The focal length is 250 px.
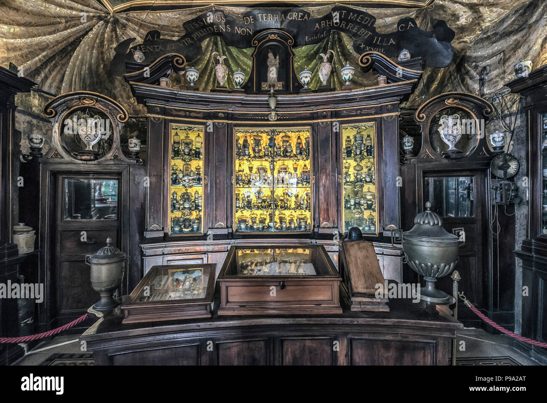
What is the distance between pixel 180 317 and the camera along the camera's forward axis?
6.76 feet

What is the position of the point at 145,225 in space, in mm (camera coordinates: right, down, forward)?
(-2300, 432, 4547)

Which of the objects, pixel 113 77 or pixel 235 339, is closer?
pixel 235 339

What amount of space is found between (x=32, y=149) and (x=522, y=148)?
7.88m

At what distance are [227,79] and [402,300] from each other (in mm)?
5282

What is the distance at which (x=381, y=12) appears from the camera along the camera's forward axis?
5.13m

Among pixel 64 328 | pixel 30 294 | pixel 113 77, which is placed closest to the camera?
pixel 64 328

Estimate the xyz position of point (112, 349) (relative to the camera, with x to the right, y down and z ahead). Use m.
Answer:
(-1.22, 1.12, 1.92)

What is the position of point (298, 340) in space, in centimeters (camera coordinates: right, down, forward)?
(21, 116, 212)

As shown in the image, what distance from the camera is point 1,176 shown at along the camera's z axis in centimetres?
350

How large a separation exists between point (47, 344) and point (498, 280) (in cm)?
752

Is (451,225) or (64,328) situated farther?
(451,225)

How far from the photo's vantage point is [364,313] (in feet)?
7.07

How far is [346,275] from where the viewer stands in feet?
8.15

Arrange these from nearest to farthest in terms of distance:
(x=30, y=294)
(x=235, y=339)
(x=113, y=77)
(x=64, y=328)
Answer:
(x=235, y=339) → (x=64, y=328) → (x=30, y=294) → (x=113, y=77)

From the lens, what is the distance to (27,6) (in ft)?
12.8

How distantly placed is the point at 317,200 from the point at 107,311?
367cm

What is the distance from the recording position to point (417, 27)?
14.9ft

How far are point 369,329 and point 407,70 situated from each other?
4.18 m

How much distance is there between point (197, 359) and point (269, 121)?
4165 millimetres

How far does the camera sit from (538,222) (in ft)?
11.8

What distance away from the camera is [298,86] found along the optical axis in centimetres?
501
